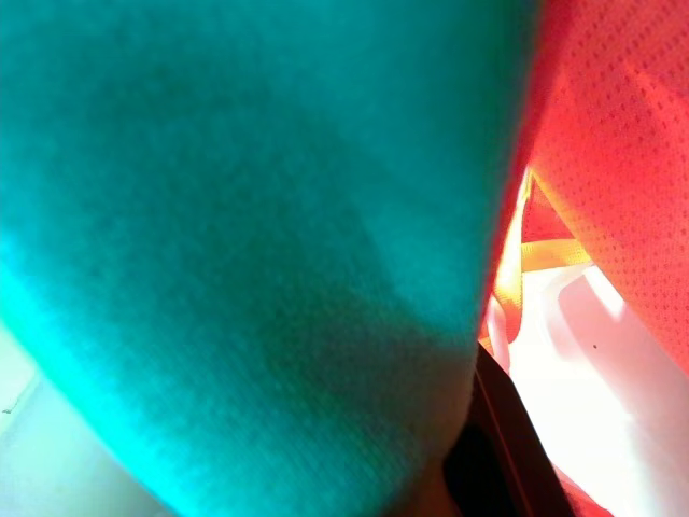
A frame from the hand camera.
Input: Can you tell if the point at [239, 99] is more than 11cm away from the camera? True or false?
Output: False
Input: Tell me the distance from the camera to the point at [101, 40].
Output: 4.7cm
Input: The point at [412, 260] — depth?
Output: 6.0cm
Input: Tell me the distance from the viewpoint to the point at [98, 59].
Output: 4.8cm
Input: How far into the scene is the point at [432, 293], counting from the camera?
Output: 6.2cm
